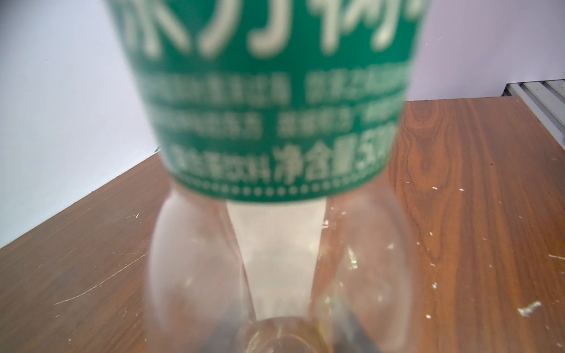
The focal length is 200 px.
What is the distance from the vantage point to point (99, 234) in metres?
0.29

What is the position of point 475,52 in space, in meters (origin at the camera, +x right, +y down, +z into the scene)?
(0.366, -0.246, 0.376)

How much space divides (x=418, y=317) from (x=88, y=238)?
1.338 ft

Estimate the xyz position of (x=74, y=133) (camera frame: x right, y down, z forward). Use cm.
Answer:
(-42.5, -10.9, 40.3)

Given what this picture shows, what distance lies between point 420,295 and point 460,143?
24.0 centimetres

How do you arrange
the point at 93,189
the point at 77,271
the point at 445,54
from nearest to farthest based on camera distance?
the point at 77,271, the point at 445,54, the point at 93,189

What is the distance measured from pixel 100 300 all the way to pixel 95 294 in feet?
0.05

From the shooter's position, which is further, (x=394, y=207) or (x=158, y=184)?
(x=158, y=184)

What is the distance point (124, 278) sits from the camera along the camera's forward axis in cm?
21.6

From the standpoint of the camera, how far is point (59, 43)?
0.37 m

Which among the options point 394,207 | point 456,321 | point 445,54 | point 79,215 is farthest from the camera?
point 445,54

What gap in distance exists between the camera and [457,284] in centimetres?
15.1

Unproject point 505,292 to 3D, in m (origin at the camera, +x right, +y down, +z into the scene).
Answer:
(0.161, 0.068, 0.142)

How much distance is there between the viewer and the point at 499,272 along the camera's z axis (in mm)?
152

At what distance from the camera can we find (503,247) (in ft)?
0.54

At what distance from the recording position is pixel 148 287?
0.630 ft

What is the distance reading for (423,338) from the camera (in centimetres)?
13.1

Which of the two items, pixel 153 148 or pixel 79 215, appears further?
pixel 153 148

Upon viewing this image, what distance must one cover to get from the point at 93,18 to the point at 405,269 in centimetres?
66.7

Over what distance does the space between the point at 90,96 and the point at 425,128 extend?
65.2 cm

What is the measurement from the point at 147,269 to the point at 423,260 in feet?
0.89

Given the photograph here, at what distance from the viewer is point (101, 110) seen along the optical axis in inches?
17.15

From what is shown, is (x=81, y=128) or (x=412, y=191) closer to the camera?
(x=412, y=191)
